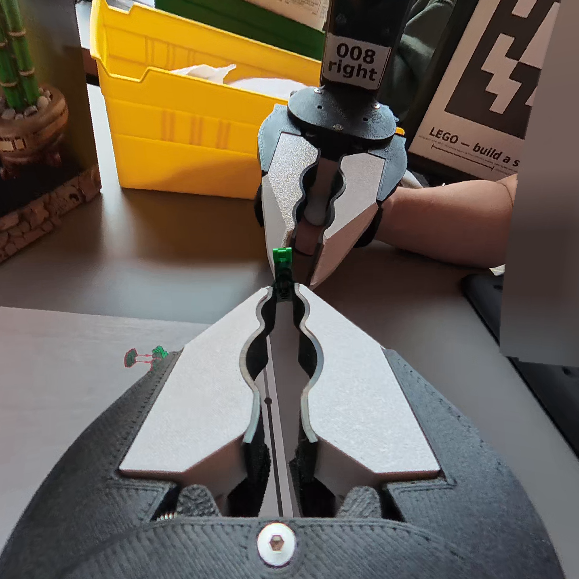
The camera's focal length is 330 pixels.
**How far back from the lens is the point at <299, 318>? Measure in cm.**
Somewhere near 12.1 centimetres.

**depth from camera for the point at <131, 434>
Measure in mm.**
Around 69 millimetres.

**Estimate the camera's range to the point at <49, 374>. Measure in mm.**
That's 171 millimetres.

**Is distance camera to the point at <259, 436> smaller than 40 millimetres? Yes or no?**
No.

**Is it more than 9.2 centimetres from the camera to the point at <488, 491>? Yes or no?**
No.

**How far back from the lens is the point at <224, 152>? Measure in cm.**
It's roughly 31.4 centimetres from the lens.

